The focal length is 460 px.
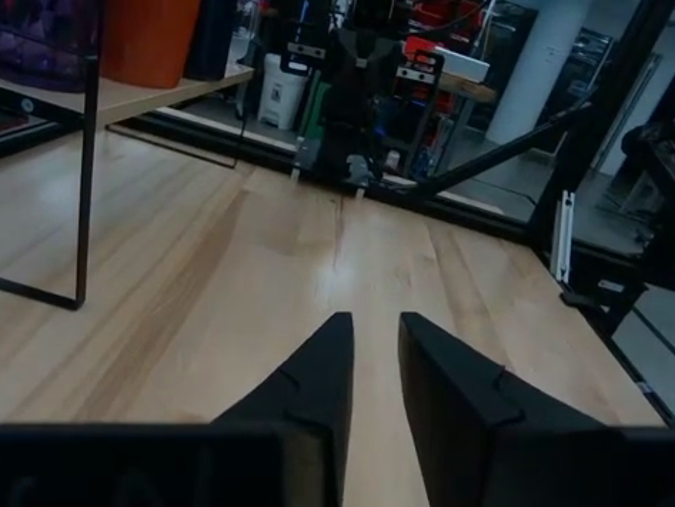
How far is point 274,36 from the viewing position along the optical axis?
21.50 inches

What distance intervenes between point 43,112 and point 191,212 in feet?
0.840

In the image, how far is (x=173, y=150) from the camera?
0.681m

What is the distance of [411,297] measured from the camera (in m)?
0.499

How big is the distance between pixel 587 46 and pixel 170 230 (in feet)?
14.501

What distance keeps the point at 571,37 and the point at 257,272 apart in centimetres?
436.0

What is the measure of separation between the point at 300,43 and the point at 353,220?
0.767 feet

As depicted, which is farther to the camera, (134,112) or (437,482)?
(134,112)

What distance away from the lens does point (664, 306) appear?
2.830m

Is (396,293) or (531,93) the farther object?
(531,93)

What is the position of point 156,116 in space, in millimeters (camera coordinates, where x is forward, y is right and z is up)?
(743, -292, 220)

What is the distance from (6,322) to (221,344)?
5.60 inches

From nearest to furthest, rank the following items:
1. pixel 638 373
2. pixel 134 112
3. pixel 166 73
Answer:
1. pixel 134 112
2. pixel 166 73
3. pixel 638 373

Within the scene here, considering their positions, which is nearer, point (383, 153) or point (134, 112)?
point (134, 112)

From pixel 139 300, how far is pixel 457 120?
2195 mm

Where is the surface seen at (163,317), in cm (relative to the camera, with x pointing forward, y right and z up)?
(35.5, -13.4, -4.9)

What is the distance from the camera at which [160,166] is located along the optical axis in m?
0.614

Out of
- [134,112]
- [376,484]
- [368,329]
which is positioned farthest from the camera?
[368,329]

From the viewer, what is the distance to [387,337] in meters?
0.420

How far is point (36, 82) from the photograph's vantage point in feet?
0.943

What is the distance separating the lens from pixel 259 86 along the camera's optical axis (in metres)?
0.661

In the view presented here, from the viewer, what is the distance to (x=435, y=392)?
0.250 feet

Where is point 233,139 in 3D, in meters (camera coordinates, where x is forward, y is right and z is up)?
(0.752, -0.169, 0.185)
